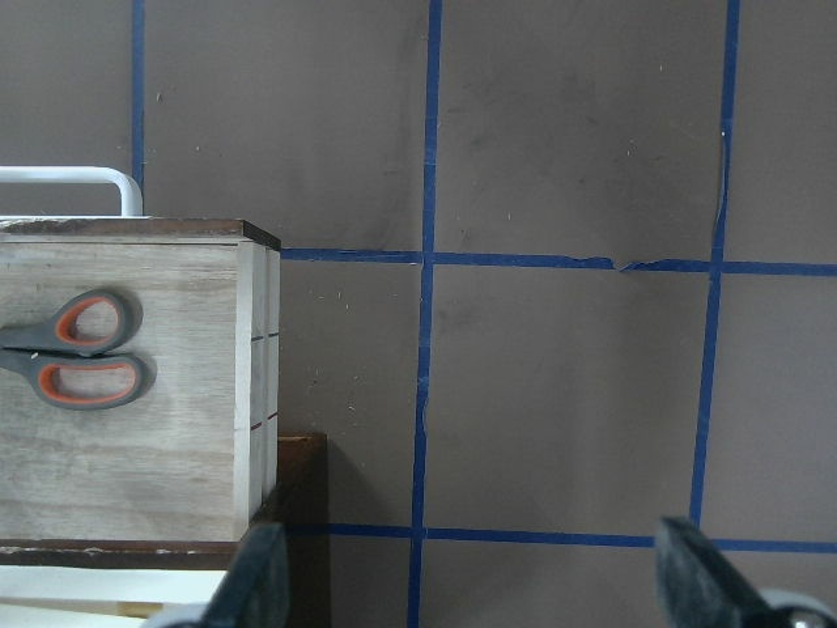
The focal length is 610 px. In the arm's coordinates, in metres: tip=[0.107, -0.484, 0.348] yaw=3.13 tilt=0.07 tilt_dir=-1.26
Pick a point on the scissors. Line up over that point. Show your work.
Scissors: at (56, 352)
Where the gripper would land: (448, 367)
Gap right in the picture ~ -0.255 m
Gap up in the picture ~ 0.029 m
Picture right, in the arm's axes = (cos(yaw), sin(yaw)) = (cos(3.13), sin(3.13)) = (-1.000, 0.012)
Picture up, in the arm's axes = (-sin(yaw), cos(yaw)) = (-0.012, -1.000)
Move = gap right * picture right + gap up * picture up = -0.255 * (-1.000, 0.012) + 0.029 * (-0.012, -1.000) = (0.255, -0.032) m
Target = tip + move = (0.107, -0.484) + (0.255, -0.032) = (0.362, -0.516) m
Distance to move = sqrt(0.255**2 + (-0.032)**2) = 0.257 m
Lined up before the move (within 0.02 m)? 0.257 >= 0.02, so no
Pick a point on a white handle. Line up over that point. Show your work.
White handle: at (9, 173)
Where the gripper would land: (448, 367)
Gap right in the picture ~ -0.272 m
Gap up in the picture ~ 0.143 m
Picture right, in the arm's axes = (cos(yaw), sin(yaw)) = (cos(3.13), sin(3.13)) = (-1.000, 0.012)
Picture up, in the arm's axes = (-sin(yaw), cos(yaw)) = (-0.012, -1.000)
Move = gap right * picture right + gap up * picture up = -0.272 * (-1.000, 0.012) + 0.143 * (-0.012, -1.000) = (0.270, -0.146) m
Target = tip + move = (0.107, -0.484) + (0.270, -0.146) = (0.377, -0.630) m
Distance to move = sqrt(0.270**2 + (-0.146)**2) = 0.307 m
Lined up before the move (within 0.02 m)? 0.307 >= 0.02, so no
